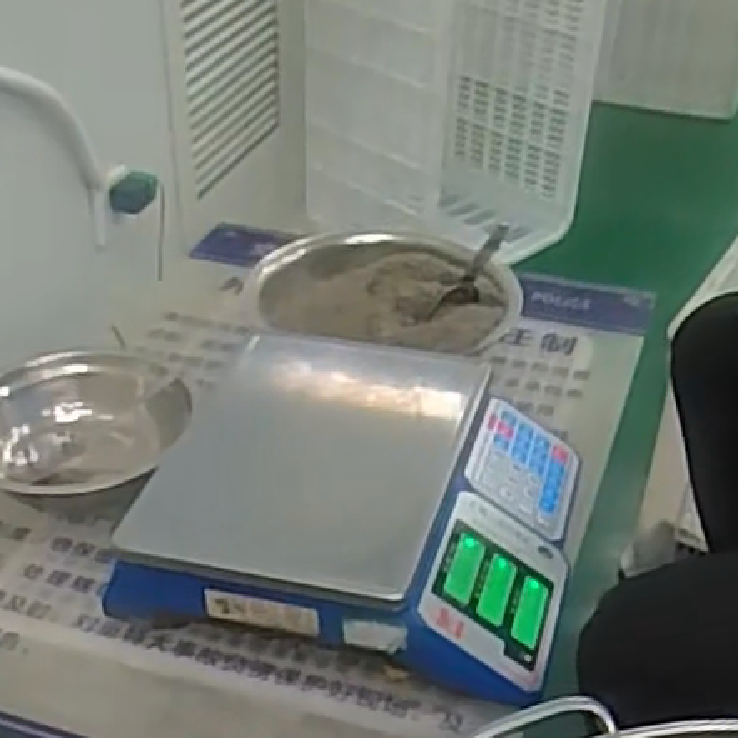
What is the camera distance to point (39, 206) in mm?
1390

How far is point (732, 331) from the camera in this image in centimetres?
106.9

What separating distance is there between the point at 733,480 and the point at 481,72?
149.4 cm

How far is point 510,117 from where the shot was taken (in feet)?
7.86

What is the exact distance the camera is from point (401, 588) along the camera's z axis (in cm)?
74.6

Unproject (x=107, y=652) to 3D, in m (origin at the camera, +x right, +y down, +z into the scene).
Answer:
(-0.204, 0.221, 0.852)

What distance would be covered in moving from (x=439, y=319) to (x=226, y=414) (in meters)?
0.24

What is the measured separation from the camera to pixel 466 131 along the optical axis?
97.08 inches

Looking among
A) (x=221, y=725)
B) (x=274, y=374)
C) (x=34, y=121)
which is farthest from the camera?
(x=34, y=121)

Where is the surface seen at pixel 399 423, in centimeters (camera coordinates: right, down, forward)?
(2.5, 4.6, 91.9)

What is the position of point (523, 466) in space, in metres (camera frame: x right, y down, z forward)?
(0.130, 0.084, 0.942)

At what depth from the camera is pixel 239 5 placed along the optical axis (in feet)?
6.61

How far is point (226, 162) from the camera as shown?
222.4 cm

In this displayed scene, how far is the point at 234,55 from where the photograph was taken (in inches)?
82.23

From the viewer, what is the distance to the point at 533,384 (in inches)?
46.66

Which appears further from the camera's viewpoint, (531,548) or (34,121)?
(34,121)

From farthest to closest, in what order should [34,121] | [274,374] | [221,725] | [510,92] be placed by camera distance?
[510,92] → [34,121] → [274,374] → [221,725]

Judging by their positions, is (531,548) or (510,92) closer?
(531,548)

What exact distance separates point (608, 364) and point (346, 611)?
1.751 feet

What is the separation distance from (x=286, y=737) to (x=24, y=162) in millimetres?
830

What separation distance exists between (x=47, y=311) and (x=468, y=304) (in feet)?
1.85

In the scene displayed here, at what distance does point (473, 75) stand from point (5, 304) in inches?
53.02
